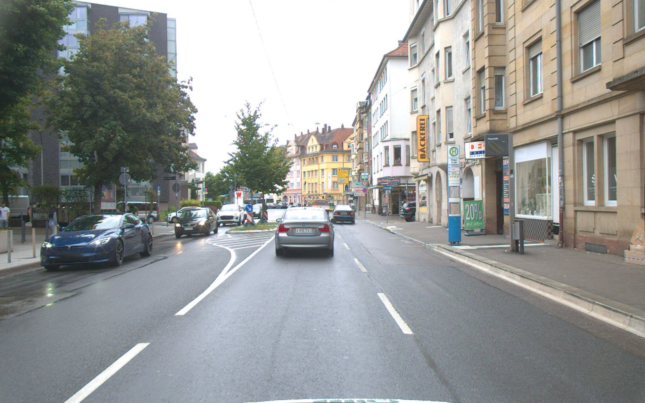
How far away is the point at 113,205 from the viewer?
34.1m

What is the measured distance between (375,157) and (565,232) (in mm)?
55802

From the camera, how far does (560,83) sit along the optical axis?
16.7m

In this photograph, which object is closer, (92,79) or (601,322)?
(601,322)

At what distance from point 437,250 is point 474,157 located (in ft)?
18.6

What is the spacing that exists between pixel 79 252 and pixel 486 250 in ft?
38.1

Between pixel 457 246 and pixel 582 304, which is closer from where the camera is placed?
pixel 582 304

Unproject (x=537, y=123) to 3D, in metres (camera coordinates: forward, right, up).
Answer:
(18.60, 7.19, 2.46)

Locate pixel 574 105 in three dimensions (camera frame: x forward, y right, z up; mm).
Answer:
(16127, 7334, 2617)

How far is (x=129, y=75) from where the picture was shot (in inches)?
1199

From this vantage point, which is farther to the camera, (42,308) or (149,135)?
(149,135)

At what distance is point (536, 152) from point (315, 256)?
919 centimetres

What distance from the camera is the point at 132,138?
1161 inches

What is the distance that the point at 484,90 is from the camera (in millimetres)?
23365

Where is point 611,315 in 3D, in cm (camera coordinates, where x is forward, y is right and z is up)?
(789, 413, -162)

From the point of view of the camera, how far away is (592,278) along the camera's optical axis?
10358 millimetres

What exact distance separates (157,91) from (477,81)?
1871cm

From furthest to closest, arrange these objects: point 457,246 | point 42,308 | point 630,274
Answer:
point 457,246, point 630,274, point 42,308

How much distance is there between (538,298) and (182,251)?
13232mm

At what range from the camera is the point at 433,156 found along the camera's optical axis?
117 ft

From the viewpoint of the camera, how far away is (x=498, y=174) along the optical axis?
81.3 ft

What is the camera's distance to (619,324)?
7.53m

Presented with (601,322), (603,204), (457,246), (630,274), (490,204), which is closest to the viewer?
(601,322)
